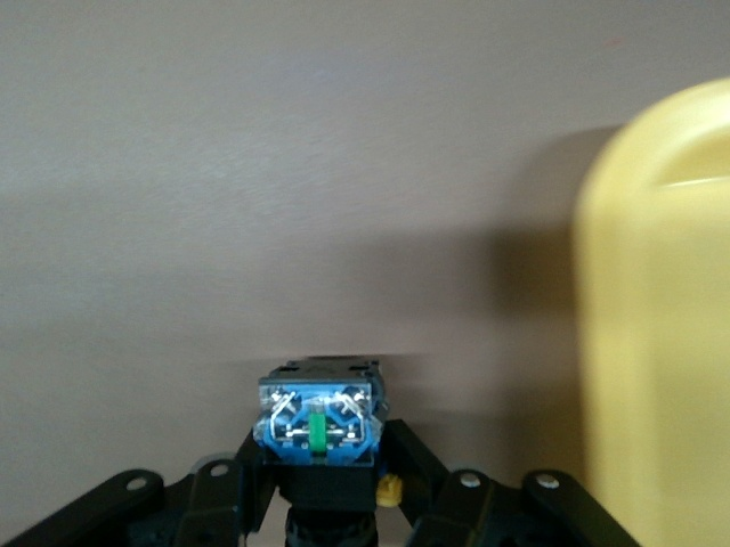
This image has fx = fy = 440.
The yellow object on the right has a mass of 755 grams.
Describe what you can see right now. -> I see a small blue and black component with a clear cover and a green strip between my black gripper fingers, with a pale yellow rounded object to the right on a plain grey surface.
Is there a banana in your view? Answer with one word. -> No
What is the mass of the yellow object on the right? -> The yellow object on the right has a mass of 755 grams.
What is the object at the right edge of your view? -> It is a smooth, pale yellow object with a rounded corner, which looks like a plastic tray or container.
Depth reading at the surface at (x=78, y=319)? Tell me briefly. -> It's about 0.177 m away.
